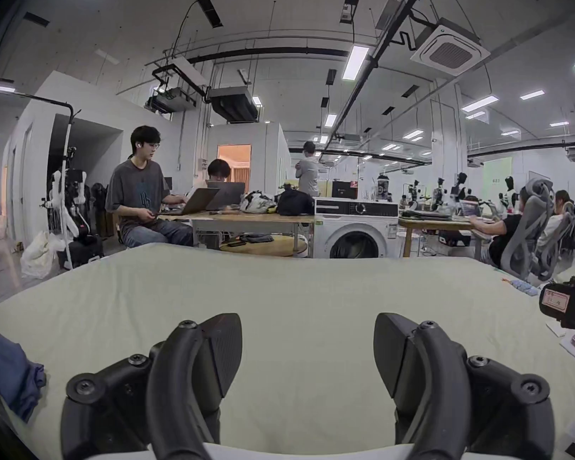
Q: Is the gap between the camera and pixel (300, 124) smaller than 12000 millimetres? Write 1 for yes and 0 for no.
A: 1
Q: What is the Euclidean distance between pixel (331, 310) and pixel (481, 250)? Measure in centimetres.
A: About 137.8 centimetres, straight-line.
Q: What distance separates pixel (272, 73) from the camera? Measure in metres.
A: It's about 5.567 metres away.
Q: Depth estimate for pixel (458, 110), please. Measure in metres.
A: Somewhere near 4.278 metres.
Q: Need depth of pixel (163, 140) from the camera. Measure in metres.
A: Looks like 4.688 metres.
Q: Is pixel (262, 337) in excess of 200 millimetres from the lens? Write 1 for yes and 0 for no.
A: 1
